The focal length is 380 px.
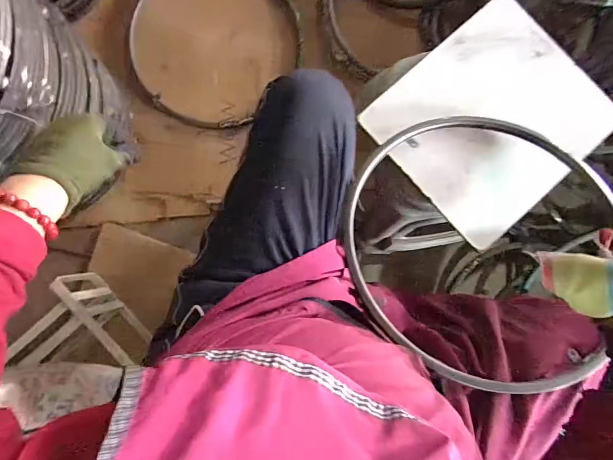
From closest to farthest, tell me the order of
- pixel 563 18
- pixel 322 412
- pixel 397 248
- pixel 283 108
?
pixel 322 412, pixel 283 108, pixel 397 248, pixel 563 18

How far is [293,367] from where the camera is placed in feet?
0.741

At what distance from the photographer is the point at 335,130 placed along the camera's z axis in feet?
1.446

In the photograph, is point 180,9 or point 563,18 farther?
point 563,18

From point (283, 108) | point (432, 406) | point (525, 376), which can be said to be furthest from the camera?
point (525, 376)

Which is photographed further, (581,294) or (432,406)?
(581,294)

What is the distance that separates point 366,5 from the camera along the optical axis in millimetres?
1013

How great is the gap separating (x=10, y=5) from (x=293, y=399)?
57.7 cm

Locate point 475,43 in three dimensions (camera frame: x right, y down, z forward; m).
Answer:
(0.271, -0.296, 0.633)

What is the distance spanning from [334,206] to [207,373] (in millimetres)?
311

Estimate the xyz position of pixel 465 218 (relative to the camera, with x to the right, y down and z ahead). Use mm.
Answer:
(244, -16, 590)

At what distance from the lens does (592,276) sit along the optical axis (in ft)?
1.120

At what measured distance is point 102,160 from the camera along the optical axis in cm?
38.6

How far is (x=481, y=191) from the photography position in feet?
1.958

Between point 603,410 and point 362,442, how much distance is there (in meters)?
0.266

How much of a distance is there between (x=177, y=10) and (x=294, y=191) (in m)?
0.664

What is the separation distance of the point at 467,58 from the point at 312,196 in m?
0.392

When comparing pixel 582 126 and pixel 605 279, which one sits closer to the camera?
pixel 605 279

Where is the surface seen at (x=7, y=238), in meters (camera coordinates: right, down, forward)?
(-0.243, 0.008, 0.305)

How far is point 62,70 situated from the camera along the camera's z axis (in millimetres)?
591

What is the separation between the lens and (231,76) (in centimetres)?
90.3

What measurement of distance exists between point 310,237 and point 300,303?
0.107 meters

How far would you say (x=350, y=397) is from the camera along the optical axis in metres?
0.234
